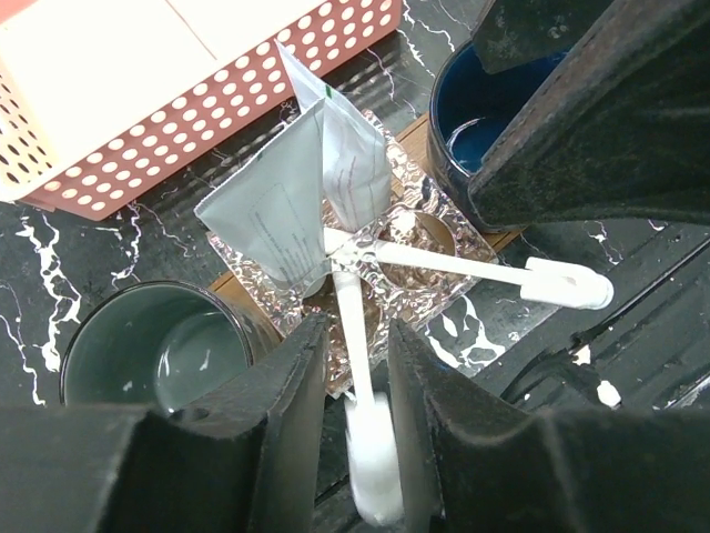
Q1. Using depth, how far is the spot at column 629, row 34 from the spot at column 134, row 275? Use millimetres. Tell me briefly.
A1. ~342 millimeters

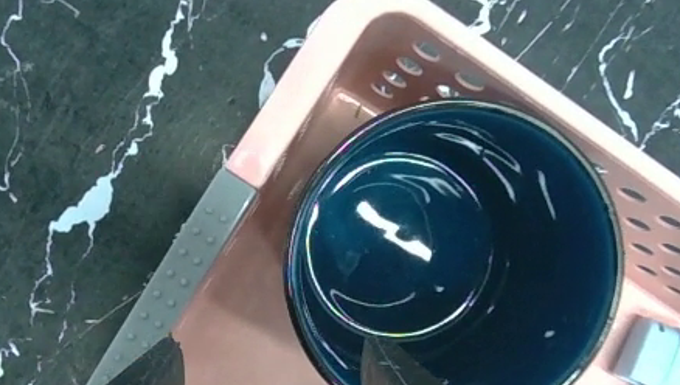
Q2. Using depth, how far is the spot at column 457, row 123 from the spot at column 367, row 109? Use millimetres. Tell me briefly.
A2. ~73 millimeters

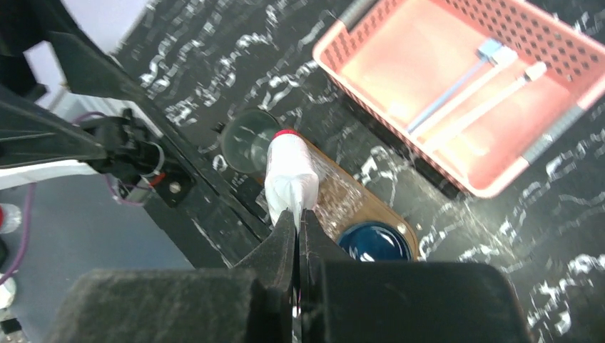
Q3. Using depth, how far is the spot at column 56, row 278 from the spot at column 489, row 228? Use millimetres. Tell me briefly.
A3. ~796 millimeters

